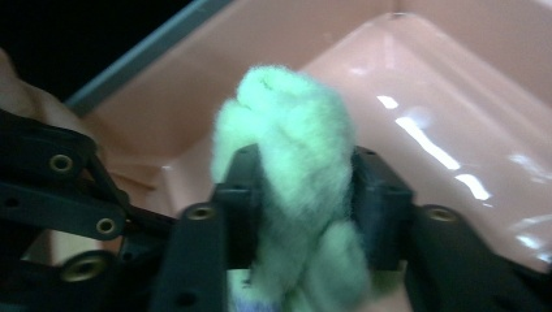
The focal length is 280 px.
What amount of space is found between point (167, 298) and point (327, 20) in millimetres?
197

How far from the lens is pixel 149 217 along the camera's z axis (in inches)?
3.48

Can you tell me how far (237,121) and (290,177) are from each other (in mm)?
28

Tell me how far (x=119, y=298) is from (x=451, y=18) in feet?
0.71

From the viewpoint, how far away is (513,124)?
157 mm

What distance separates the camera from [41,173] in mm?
79

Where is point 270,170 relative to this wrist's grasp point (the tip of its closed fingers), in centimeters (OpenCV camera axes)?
(-1.0, -0.2, -3.2)

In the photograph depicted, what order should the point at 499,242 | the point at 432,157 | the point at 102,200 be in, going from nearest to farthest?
the point at 102,200 < the point at 499,242 < the point at 432,157

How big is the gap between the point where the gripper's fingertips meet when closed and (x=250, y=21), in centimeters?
10.8

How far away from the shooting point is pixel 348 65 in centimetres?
20.6

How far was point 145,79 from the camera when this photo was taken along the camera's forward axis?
6.68 inches

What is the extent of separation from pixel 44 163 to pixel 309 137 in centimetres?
7.4

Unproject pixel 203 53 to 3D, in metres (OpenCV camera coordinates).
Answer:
(-0.044, -0.063, 0.173)

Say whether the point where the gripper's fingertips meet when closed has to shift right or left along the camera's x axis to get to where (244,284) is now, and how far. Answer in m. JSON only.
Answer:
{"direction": "left", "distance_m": 0.018}

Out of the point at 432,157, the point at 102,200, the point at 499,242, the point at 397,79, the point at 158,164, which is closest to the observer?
the point at 102,200

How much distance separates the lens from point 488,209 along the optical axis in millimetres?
148

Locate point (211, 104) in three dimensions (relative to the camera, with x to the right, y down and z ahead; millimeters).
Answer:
(-47, -37, 206)

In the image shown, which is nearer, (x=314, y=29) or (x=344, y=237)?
(x=344, y=237)

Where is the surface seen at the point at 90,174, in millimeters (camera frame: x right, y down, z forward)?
(-48, 5, 73)

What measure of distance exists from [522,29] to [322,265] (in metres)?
0.16

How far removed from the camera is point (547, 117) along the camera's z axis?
0.15 m

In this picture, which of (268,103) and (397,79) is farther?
(397,79)

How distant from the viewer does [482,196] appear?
15.1 centimetres

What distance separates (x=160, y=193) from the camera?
0.735 feet

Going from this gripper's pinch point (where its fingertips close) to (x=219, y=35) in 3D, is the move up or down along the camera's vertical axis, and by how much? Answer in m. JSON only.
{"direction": "up", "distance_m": 0.079}

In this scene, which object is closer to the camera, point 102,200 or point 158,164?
point 102,200

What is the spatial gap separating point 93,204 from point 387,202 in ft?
0.25
